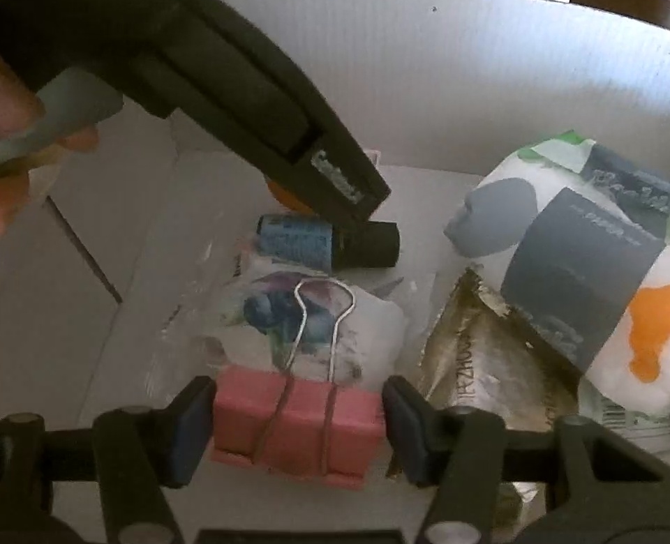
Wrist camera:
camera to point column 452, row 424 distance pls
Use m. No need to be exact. around 0.10 m
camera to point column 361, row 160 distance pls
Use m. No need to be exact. around 0.12 m
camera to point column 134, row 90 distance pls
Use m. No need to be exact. around 0.09 m
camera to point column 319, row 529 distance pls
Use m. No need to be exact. around 0.18 m
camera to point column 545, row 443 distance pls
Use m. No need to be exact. around 0.09 m
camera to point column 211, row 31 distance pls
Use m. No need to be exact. around 0.08 m
